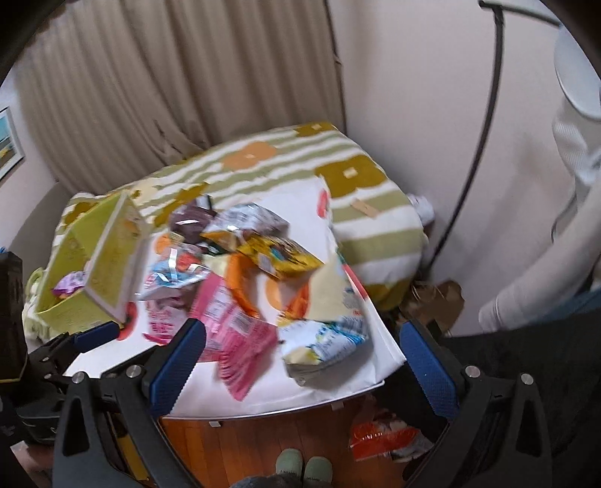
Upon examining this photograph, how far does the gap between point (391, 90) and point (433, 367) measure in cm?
100.3

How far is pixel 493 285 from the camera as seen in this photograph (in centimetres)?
51.4

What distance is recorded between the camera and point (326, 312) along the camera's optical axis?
0.186 m

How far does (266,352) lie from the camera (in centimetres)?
25.1

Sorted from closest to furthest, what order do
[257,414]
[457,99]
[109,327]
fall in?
[109,327] < [257,414] < [457,99]

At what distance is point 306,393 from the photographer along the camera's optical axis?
0.215 m

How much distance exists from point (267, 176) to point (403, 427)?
96.6 cm

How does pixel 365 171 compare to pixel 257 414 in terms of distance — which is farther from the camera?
pixel 365 171

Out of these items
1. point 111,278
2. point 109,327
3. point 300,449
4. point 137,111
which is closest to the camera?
point 109,327

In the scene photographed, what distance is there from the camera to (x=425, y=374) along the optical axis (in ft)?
0.251

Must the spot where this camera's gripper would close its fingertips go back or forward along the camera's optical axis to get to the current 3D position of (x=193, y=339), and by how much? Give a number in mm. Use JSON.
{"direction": "back", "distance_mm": 38}

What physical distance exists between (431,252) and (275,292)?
76.0 centimetres

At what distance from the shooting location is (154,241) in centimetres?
45.8

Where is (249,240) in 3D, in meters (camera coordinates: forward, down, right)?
(0.321, -0.021, -0.073)

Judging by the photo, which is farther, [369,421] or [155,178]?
[155,178]

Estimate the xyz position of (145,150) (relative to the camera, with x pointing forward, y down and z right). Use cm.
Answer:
(113.6, -68.7, -101.5)

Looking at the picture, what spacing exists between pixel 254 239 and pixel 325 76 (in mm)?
1297

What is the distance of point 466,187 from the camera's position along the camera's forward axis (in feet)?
1.212

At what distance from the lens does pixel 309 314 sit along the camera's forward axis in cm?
19.2

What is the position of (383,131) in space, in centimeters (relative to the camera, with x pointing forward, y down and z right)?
(90.5, -57.4, 38.1)

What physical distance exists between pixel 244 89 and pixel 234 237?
121.7 cm

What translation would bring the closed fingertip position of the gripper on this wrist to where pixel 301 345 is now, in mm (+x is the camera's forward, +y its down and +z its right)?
(41, 33, -1)

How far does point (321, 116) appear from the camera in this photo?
1.279 metres

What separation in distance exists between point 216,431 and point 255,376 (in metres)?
0.868

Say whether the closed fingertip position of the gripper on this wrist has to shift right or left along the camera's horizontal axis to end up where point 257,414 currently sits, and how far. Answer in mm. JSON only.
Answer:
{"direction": "left", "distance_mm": 50}

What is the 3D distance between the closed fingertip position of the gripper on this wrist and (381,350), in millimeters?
114
